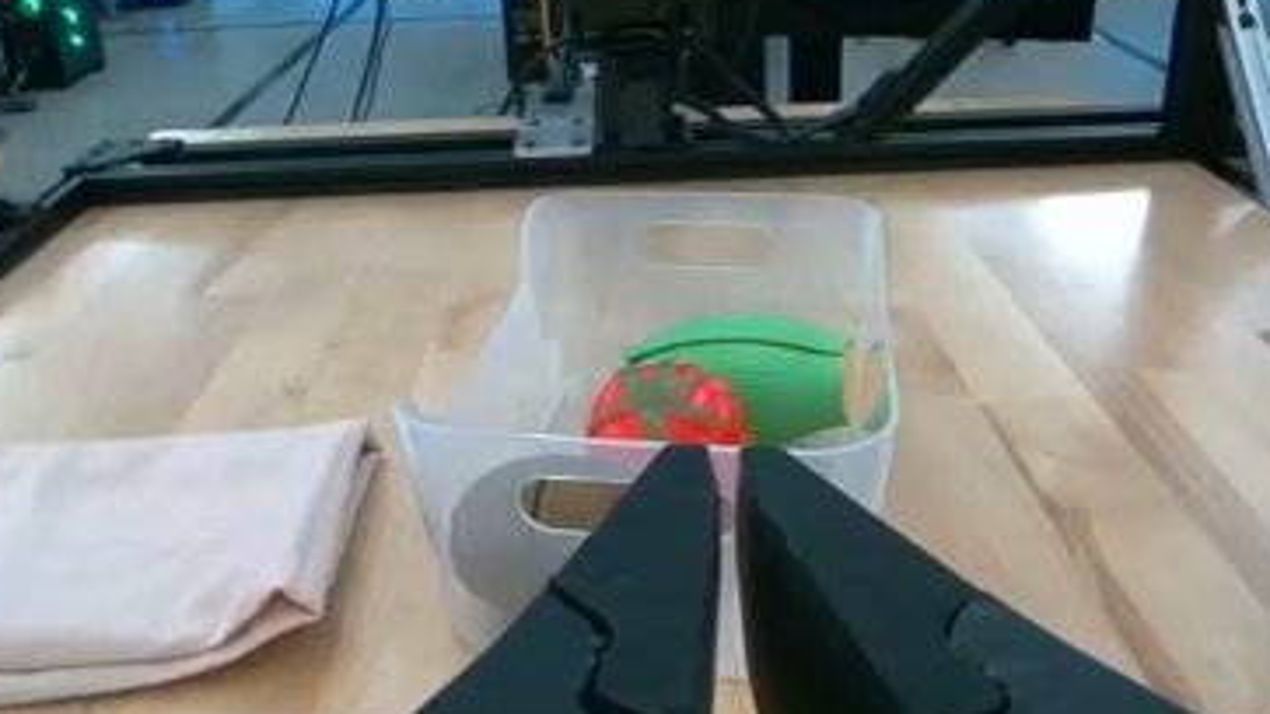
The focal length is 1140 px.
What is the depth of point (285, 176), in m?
0.726
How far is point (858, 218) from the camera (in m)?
0.424
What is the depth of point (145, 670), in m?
0.323
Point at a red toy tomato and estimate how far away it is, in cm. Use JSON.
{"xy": [662, 404], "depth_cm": 37.3}
